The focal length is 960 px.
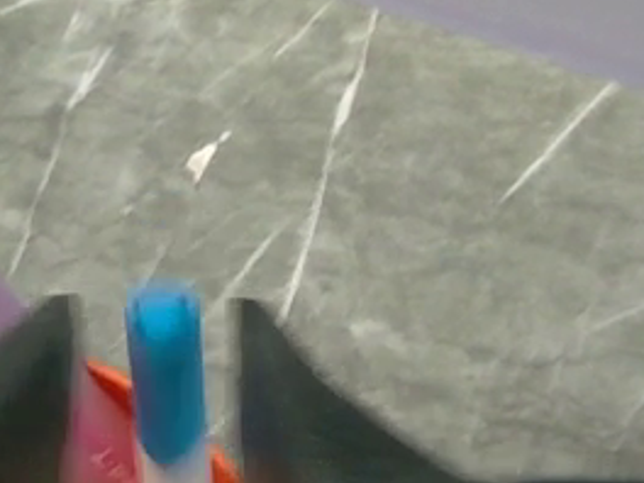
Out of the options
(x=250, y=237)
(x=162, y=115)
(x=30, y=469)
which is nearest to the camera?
(x=30, y=469)

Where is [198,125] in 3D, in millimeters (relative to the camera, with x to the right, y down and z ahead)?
(-46, -43, 356)

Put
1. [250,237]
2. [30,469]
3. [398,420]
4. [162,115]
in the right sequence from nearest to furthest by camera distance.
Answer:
[30,469], [398,420], [250,237], [162,115]

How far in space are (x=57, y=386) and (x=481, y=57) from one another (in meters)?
0.276

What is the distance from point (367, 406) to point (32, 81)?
179 millimetres

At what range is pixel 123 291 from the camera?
324 millimetres

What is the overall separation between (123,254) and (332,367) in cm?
8.2

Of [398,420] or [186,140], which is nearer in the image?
[398,420]

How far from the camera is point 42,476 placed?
0.385ft

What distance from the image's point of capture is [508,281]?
33.0 cm

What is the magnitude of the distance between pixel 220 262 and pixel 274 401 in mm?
231

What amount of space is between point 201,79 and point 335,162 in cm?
6.3

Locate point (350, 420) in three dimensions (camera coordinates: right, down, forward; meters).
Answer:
(0.003, 0.018, 0.099)

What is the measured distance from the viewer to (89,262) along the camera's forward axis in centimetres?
32.9

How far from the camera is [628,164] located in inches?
13.80

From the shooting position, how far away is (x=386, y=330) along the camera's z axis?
1.051ft

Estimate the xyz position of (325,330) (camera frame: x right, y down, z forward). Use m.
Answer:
(0.000, 0.029, 0.320)

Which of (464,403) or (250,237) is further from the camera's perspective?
(250,237)

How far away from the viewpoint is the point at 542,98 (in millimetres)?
363

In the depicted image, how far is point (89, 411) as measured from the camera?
0.211 metres

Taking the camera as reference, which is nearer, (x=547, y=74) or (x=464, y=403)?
(x=464, y=403)

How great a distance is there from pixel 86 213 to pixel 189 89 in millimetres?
64

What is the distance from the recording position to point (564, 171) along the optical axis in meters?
0.349
